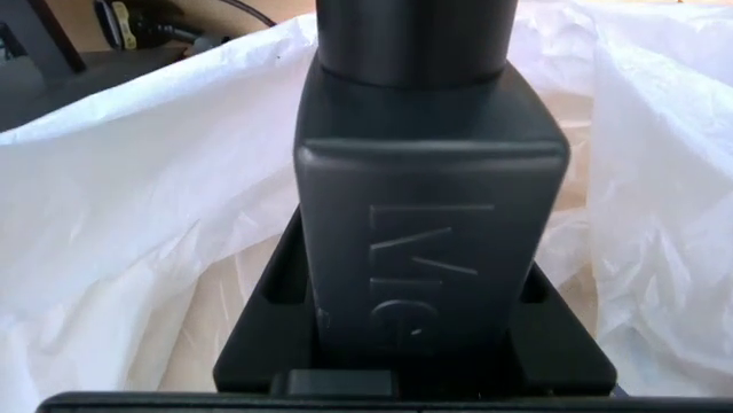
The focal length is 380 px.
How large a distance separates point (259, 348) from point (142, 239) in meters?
0.070

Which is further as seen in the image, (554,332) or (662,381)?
(662,381)

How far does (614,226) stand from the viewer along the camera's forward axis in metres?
0.124

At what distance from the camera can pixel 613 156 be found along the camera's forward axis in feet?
0.394

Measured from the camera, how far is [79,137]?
85mm

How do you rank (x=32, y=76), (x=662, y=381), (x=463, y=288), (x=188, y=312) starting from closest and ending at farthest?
(x=463, y=288), (x=662, y=381), (x=188, y=312), (x=32, y=76)

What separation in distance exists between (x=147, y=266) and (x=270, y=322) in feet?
0.235

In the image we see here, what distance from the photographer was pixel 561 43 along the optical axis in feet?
0.407

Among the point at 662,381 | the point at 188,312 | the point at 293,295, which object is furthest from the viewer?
the point at 188,312

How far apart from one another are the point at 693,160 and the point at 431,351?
0.100 m

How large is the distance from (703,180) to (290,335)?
0.123m

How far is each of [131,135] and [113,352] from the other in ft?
0.227

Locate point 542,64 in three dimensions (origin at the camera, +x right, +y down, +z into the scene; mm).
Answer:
(61, -49, 128)

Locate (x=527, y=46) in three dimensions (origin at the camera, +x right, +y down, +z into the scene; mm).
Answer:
(56, -56, 129)

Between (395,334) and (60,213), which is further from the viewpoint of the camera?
(60,213)

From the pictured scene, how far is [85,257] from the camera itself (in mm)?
104

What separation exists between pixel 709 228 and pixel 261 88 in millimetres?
137

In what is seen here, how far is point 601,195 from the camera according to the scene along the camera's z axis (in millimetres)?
124

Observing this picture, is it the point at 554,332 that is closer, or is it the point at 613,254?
the point at 554,332

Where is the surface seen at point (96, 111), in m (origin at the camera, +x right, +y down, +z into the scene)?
(-0.060, -0.022, 0.083)

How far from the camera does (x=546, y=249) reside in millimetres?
143

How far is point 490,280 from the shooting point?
0.062 m

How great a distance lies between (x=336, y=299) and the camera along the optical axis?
0.213 feet
